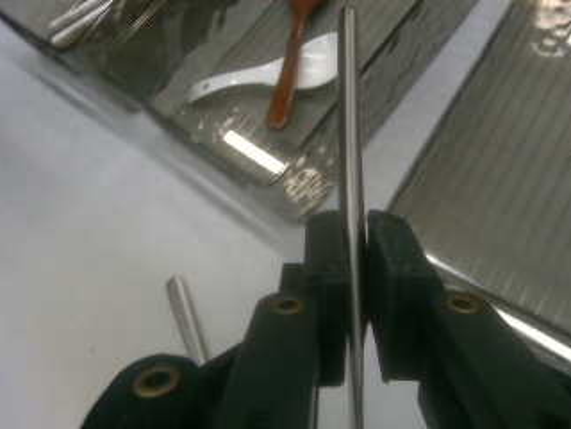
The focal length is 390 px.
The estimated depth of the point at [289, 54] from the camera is 29.2 cm.
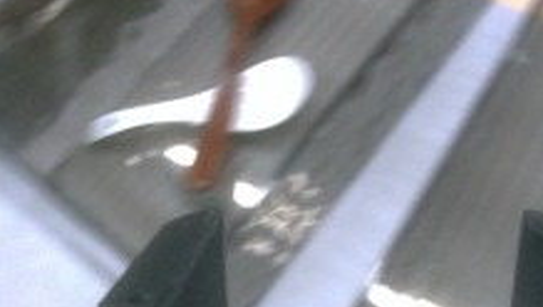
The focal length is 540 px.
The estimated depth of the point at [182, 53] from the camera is 34.8 cm.
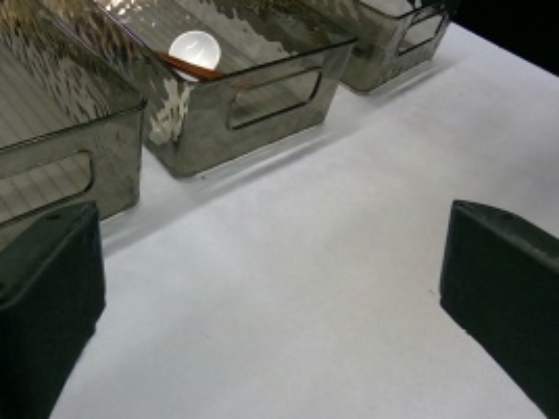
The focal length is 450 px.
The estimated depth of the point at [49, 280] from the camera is 6.8 cm.
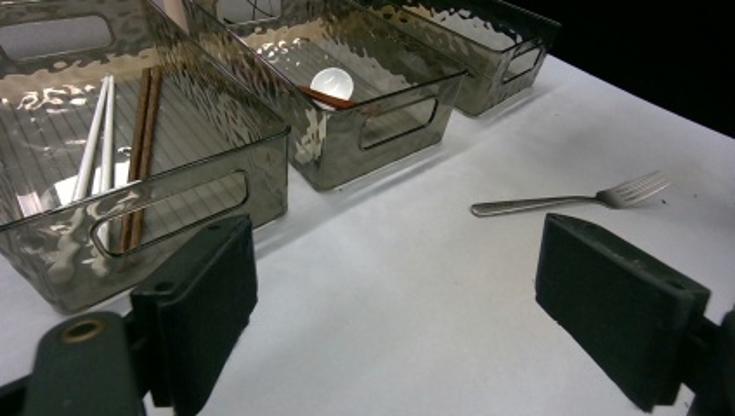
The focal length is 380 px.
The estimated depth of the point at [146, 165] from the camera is 29.1 cm.
